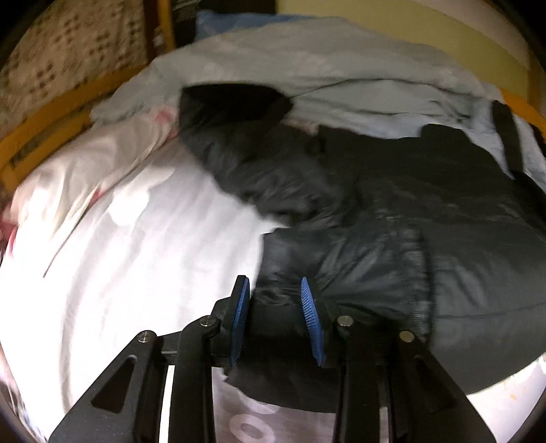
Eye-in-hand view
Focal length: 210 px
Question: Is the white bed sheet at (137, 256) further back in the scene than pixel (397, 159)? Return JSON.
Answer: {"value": false}

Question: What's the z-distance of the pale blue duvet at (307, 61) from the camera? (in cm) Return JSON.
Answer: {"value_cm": 34.2}

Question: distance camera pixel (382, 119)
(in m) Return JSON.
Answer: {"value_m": 0.341}

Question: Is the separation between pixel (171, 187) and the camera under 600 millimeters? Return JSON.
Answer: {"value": true}

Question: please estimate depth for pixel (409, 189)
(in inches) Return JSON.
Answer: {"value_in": 7.1}

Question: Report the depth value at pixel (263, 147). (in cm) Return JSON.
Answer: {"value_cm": 22.8}

